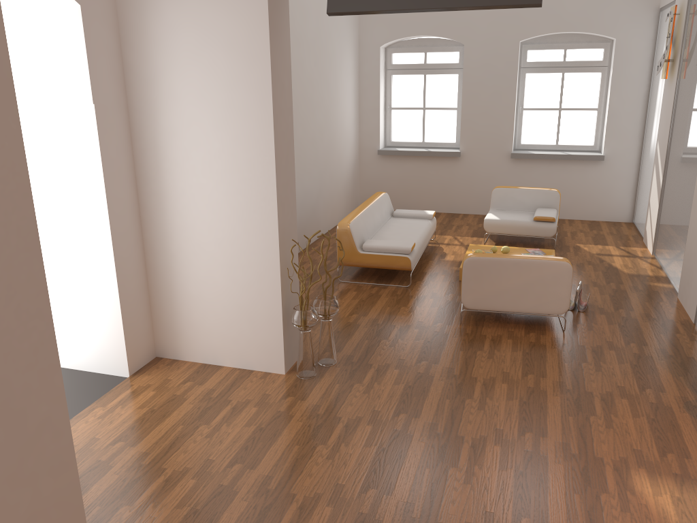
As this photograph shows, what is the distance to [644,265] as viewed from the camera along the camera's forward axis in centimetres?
706

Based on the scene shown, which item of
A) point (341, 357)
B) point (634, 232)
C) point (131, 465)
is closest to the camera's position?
point (131, 465)

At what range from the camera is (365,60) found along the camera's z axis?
958cm

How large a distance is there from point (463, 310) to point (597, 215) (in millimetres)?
4895

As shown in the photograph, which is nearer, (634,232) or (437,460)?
(437,460)

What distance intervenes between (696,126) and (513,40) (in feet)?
12.0

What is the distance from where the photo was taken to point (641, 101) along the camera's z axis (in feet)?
28.2

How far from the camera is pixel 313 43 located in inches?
302

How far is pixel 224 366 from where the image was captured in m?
4.69

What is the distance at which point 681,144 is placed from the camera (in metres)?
6.49

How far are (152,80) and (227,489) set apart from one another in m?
2.74

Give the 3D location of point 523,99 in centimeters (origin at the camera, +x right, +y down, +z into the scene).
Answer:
(272, -252, 936)

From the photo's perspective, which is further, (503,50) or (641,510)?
(503,50)

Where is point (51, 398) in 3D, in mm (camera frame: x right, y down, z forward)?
(-1124, 516, 2284)

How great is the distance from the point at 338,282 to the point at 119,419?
10.0 ft

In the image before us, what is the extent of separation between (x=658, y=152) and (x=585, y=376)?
14.2ft

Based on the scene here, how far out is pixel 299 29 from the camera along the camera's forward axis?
23.6 feet

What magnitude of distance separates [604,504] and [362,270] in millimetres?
4203

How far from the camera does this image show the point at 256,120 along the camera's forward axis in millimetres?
4045

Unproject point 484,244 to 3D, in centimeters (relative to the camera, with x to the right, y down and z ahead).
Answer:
(182, -23, 803)

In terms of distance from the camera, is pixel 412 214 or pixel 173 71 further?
pixel 412 214

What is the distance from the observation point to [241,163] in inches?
164

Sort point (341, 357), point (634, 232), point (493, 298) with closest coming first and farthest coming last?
1. point (341, 357)
2. point (493, 298)
3. point (634, 232)
